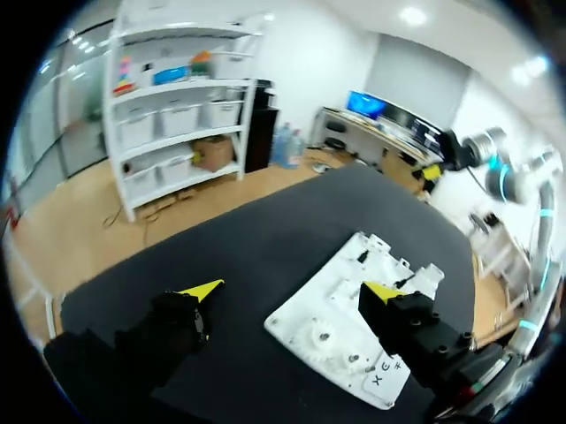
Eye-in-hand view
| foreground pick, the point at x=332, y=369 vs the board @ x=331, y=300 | The point at x=332, y=369. |
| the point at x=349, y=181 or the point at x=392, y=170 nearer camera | The point at x=349, y=181. |
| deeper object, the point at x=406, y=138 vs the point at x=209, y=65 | The point at x=406, y=138. |
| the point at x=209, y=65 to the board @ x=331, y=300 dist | 159 cm. |
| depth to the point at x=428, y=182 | 229 cm. |
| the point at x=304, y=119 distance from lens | 235 cm. |
